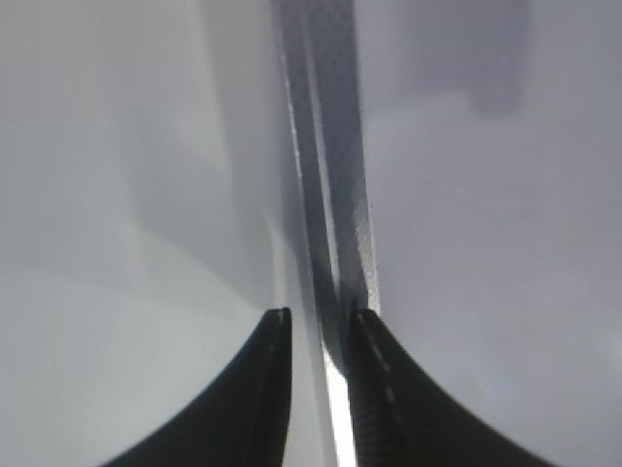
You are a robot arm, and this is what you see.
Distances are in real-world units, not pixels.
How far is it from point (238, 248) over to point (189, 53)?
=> ~4.7cm.
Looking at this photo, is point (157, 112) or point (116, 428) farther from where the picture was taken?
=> Point (116, 428).
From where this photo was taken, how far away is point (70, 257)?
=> ~11.6cm.
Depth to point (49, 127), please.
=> ~10.7cm.
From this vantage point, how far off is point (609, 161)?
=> ~11.8cm.
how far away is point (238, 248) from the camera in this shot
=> ~12.0cm.
